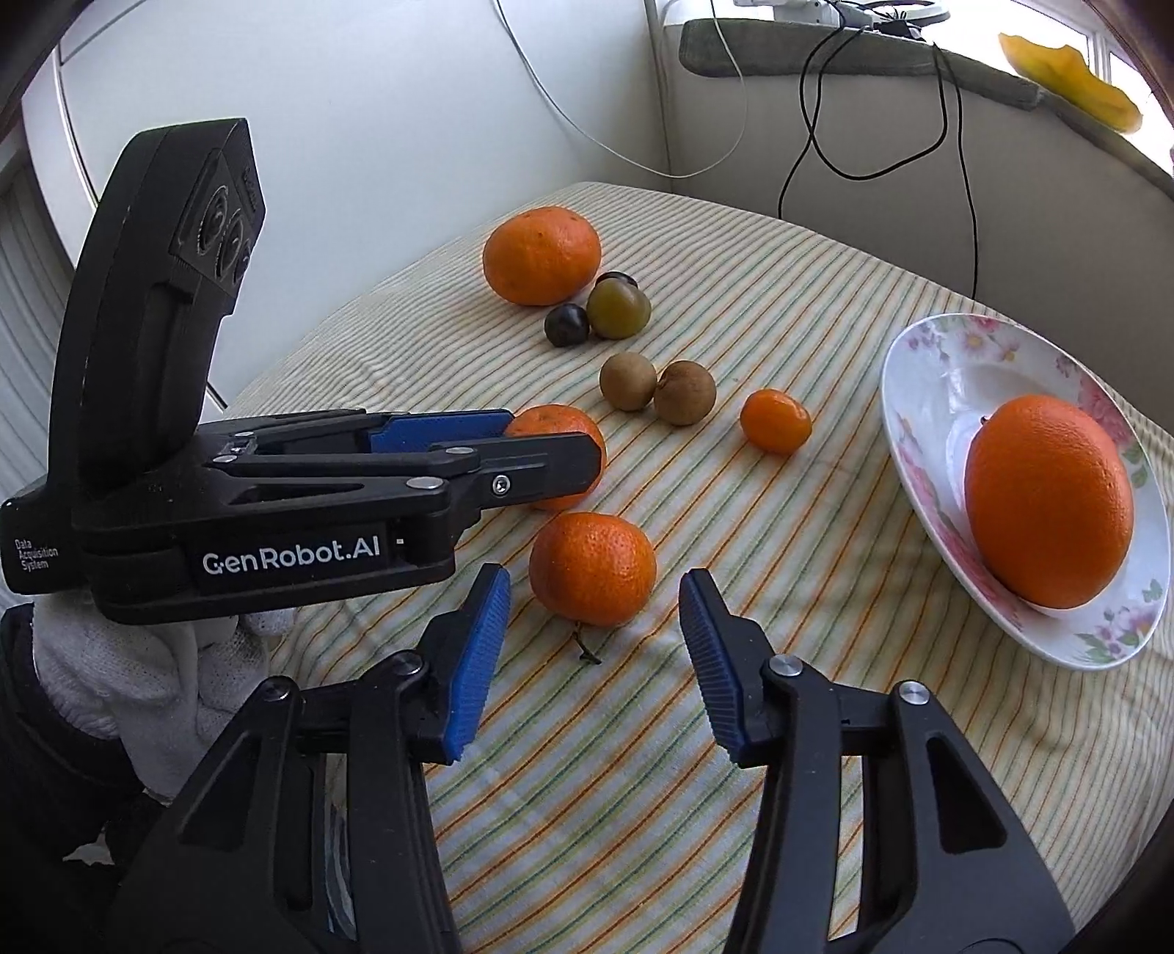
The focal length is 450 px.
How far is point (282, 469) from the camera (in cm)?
8.4
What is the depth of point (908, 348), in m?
0.155
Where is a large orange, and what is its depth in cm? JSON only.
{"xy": [540, 256], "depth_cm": 23.5}
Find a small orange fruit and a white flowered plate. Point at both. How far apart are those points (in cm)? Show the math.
Small orange fruit: pixel (593, 564), depth ~ 11.9 cm
White flowered plate: pixel (952, 369), depth ~ 15.7 cm
Offset across the image ~ 18.2 cm
Depth offset = 15.7 - 11.9 = 3.8 cm
Total distance = sqrt(offset across the image**2 + depth offset**2) = sqrt(18.2**2 + 3.8**2) = 18.6 cm
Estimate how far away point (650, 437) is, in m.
0.186
